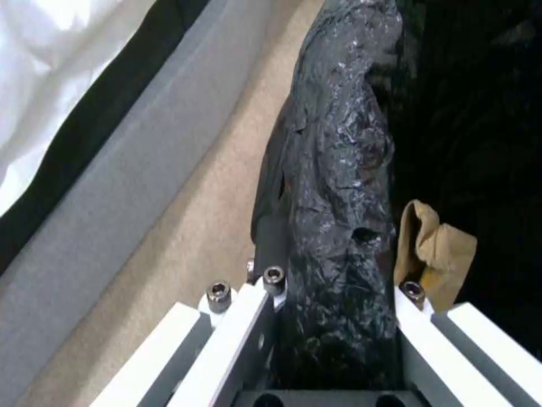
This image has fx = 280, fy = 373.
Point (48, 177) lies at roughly 34.5 centimetres from the camera.
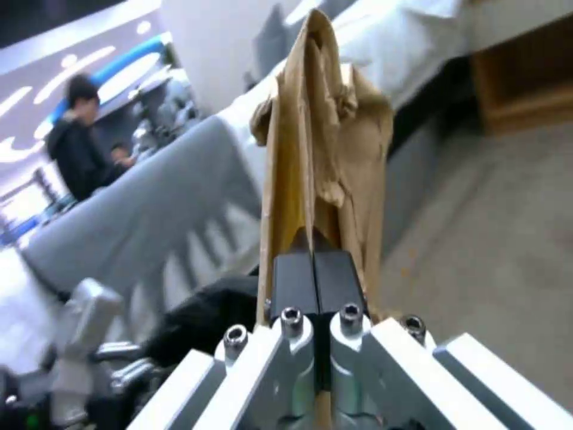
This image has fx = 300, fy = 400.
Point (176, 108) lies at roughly 245.9 centimetres from the camera.
